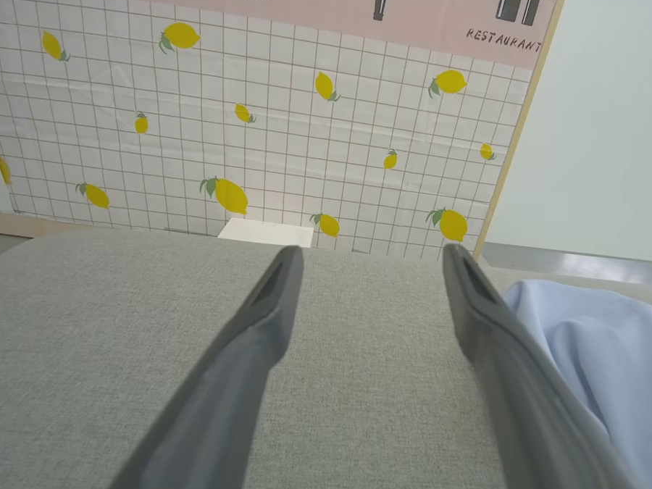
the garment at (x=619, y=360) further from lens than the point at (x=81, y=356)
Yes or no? no
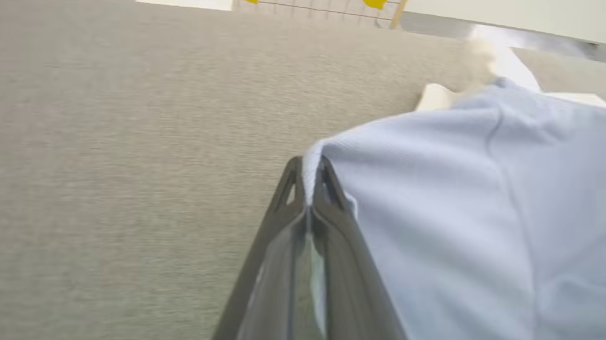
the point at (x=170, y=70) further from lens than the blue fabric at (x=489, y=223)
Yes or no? yes
